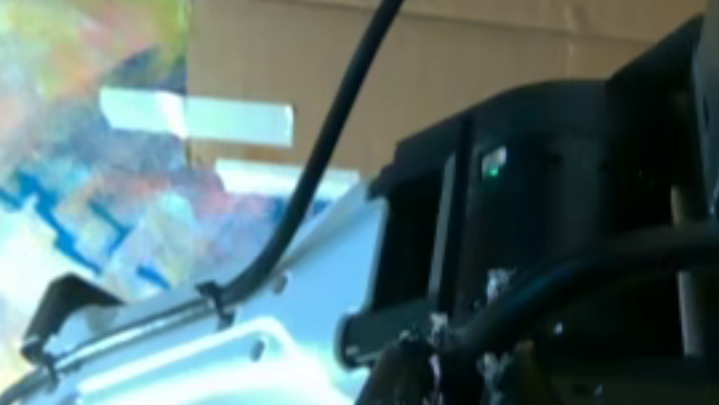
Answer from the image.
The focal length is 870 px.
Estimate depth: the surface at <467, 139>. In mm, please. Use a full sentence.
In this image, the depth of the surface at <467, 139> is roughly 214 millimetres.
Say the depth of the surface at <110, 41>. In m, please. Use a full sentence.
The surface at <110, 41> lies at roughly 1.012 metres from the camera.
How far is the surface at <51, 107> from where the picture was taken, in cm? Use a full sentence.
The camera sees the surface at <51, 107> at a depth of 106.5 centimetres.
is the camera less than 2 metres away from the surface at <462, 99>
Yes
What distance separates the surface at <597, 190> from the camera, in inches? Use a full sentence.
From where the picture was taken, the surface at <597, 190> is about 7.5 inches away.
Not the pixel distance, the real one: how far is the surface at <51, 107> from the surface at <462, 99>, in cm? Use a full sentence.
The actual distance between the surface at <51, 107> and the surface at <462, 99> is close to 49.4 centimetres.
